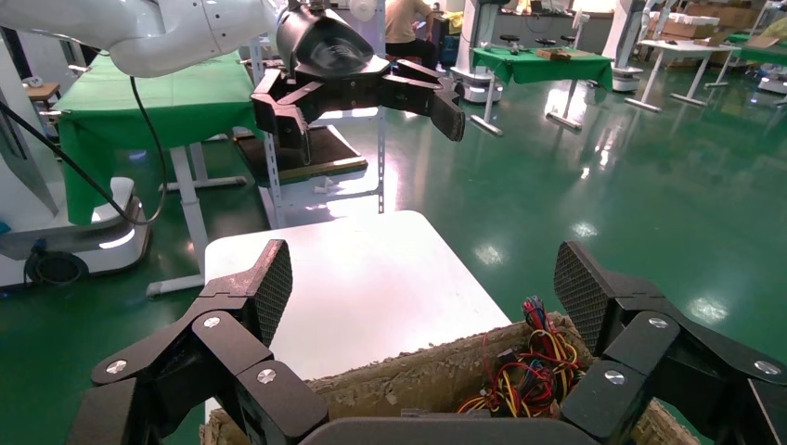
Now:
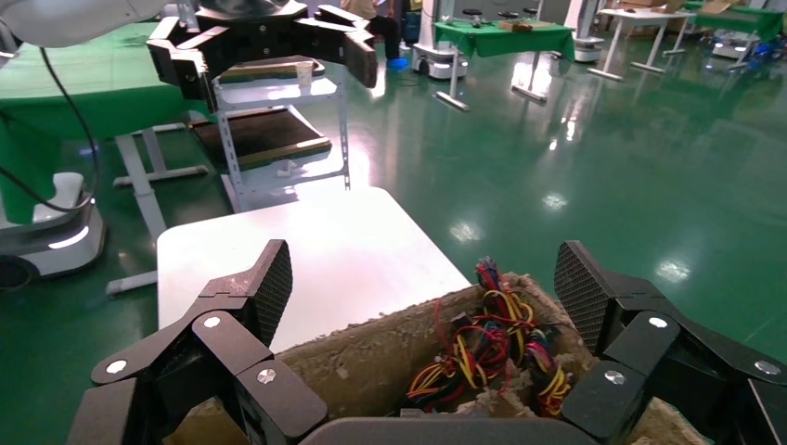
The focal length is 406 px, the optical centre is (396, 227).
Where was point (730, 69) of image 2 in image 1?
[777, 105]
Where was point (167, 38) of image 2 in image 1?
[268, 92]
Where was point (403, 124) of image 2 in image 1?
[435, 145]
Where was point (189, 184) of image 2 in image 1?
[227, 192]
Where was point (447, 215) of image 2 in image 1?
[476, 239]
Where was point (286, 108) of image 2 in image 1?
[325, 126]
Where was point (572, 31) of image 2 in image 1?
[610, 61]
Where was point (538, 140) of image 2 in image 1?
[570, 168]
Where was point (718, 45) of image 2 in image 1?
[764, 80]
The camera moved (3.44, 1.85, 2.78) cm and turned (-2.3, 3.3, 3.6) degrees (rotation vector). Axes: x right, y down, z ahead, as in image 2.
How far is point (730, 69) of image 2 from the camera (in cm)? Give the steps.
In image 1: (777, 105)
Lens distortion: small
Corrected for the turn = (777, 105) rotated by (2.3, -3.3, -3.6) degrees = (732, 71)
Disparity in x = 732 - 730 = 2 px, too small to triangulate
Depth ~ 492.5 cm
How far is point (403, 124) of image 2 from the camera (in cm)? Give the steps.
In image 1: (435, 145)
Lens distortion: small
Corrected for the turn = (435, 145) rotated by (2.3, -3.3, -3.6) degrees = (406, 127)
Disparity in x = 406 - 403 = 3 px, too small to triangulate
Depth ~ 334.6 cm
